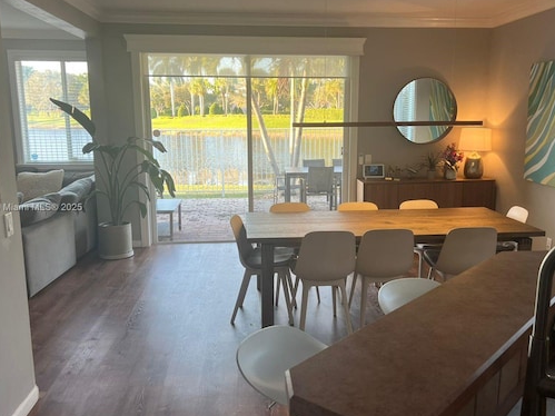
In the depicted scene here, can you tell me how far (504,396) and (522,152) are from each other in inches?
180

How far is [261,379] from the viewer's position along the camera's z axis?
1320mm

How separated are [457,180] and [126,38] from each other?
4.04 metres

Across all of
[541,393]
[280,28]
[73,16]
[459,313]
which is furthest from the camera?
[280,28]

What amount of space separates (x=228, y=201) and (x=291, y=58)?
191 cm

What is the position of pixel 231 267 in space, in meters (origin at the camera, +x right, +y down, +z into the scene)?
(-0.47, 0.62, 5.09)

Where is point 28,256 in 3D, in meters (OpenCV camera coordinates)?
(-2.08, 0.40, 4.18)

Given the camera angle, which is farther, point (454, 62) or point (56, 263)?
point (454, 62)

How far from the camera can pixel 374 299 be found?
4237mm

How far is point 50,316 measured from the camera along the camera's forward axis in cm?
395

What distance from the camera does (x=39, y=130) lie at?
23.1 feet

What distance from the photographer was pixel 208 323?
3739 mm

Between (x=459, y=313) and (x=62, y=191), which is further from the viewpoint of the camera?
(x=62, y=191)

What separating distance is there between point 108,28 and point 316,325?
3973mm

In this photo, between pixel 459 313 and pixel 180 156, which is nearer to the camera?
pixel 459 313

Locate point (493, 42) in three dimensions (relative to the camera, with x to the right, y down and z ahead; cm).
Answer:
(251, -192, 562)

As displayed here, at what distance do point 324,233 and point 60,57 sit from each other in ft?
17.7

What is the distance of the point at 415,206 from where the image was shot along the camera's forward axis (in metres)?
4.41

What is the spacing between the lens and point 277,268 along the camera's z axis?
11.8ft

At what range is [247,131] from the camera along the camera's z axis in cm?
593

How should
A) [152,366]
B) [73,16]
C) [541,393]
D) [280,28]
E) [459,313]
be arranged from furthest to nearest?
[280,28] → [73,16] → [152,366] → [459,313] → [541,393]

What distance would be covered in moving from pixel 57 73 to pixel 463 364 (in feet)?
23.7

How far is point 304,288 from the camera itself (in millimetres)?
3327
